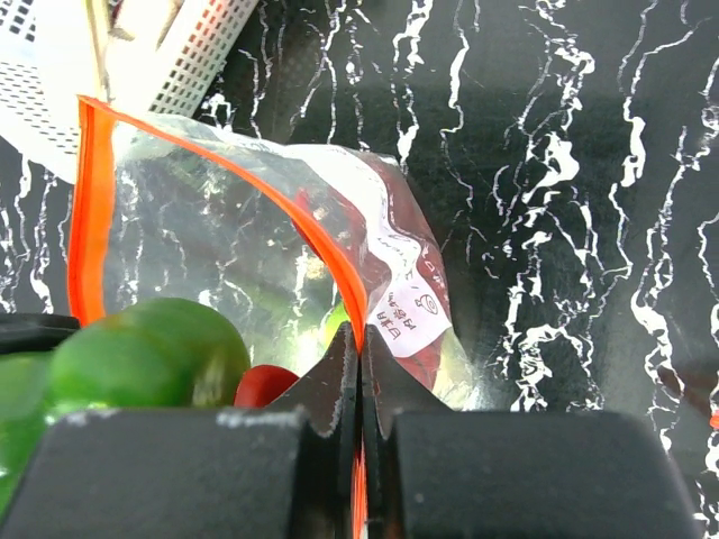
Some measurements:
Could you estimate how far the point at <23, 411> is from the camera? 9 centimeters
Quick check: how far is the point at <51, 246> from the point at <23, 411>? 49 centimeters
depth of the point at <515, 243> 36 centimeters
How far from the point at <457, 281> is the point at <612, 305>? 12 centimeters
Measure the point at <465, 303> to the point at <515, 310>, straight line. 4 centimeters
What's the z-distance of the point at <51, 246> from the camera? 48 centimeters
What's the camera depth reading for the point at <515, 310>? 36 centimeters
